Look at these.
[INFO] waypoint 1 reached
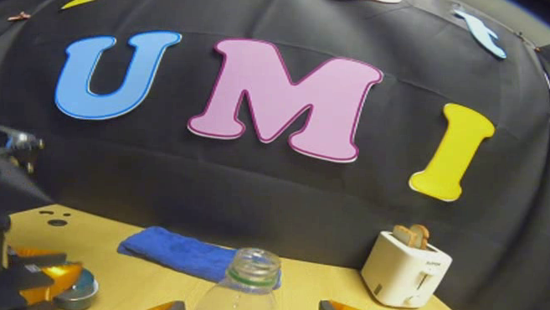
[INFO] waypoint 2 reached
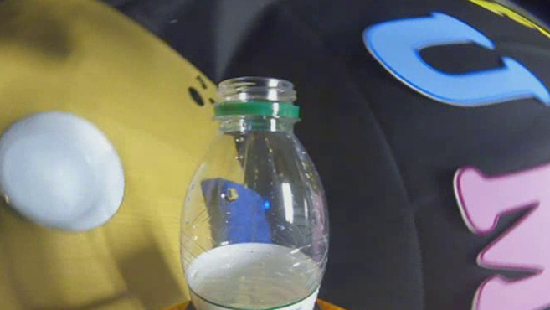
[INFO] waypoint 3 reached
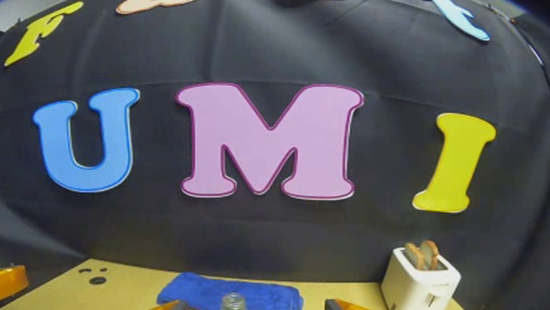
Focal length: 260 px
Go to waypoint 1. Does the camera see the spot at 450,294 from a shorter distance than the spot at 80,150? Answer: no
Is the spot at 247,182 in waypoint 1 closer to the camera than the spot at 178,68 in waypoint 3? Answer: no
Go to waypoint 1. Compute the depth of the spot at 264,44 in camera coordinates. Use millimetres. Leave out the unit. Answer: 524
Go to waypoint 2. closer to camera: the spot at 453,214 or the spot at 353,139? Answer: spot at 453,214
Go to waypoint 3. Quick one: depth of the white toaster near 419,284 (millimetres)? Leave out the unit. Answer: 415
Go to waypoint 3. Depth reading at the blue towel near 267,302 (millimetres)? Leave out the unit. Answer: 518
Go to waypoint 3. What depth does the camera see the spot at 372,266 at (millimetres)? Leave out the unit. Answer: 607
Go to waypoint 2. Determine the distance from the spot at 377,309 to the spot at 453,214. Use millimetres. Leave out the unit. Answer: 236
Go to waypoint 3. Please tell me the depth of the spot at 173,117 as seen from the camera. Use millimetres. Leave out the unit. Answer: 528
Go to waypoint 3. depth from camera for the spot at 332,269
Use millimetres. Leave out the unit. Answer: 611
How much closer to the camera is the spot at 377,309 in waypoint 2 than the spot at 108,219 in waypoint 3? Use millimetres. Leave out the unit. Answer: 226
